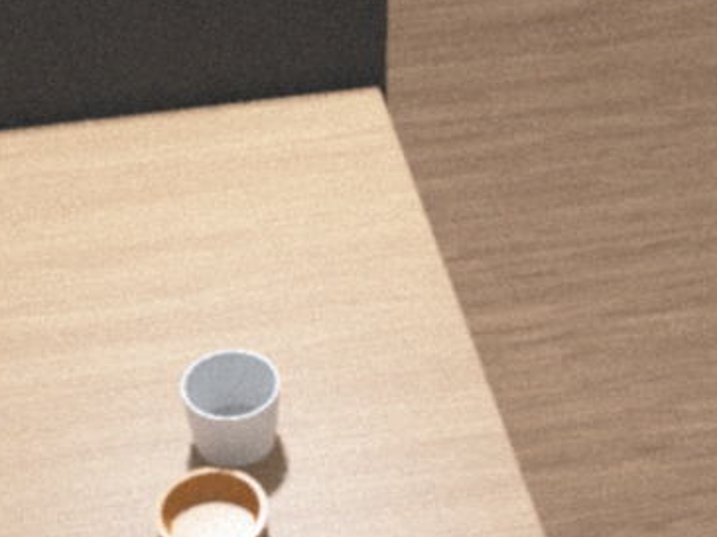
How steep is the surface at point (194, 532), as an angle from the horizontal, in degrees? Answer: 0
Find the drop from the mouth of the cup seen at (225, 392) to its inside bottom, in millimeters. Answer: 48
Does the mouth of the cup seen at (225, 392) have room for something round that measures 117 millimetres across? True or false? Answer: False
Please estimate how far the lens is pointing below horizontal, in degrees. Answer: 40
